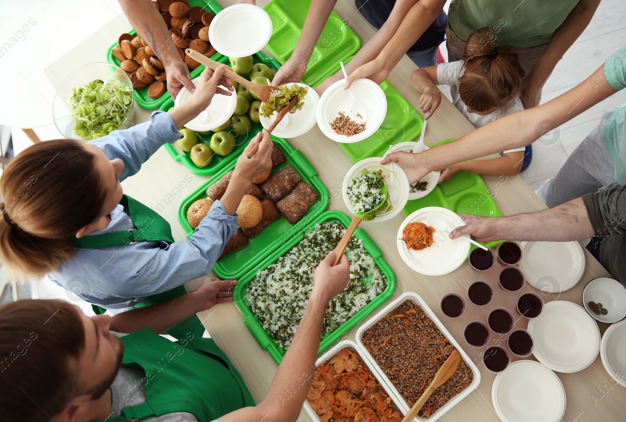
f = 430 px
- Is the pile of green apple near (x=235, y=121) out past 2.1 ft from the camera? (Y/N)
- Y
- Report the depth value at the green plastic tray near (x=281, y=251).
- 4.1 ft
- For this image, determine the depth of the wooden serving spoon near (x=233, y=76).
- 3.8 ft
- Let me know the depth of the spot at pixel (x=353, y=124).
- 4.0 ft
